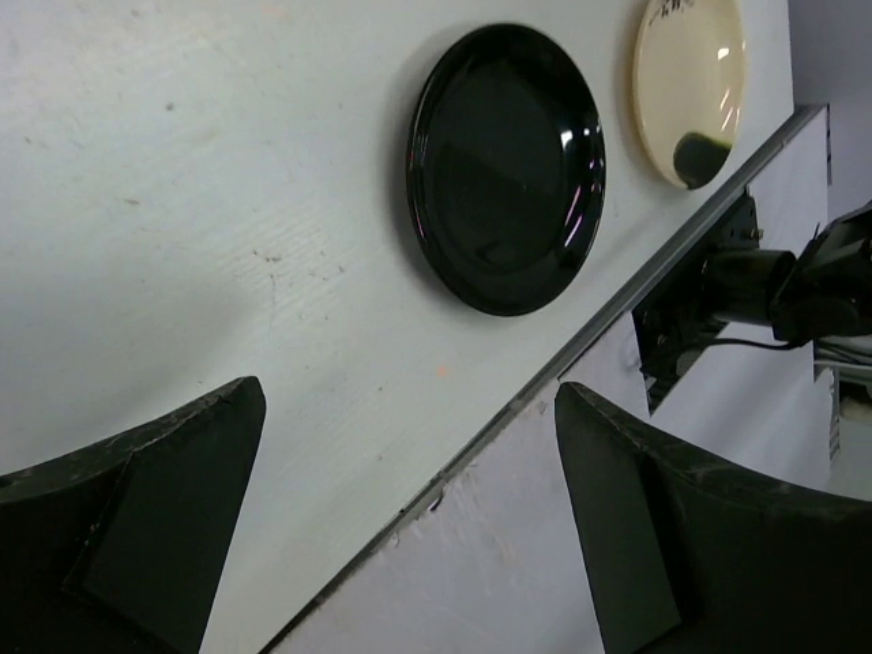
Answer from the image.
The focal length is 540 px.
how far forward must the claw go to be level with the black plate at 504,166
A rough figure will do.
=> Around 18 centimeters to go.
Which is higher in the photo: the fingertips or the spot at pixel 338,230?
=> In the photo, the spot at pixel 338,230 appears higher than the fingertips.
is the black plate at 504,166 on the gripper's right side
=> Yes
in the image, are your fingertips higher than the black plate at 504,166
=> No.
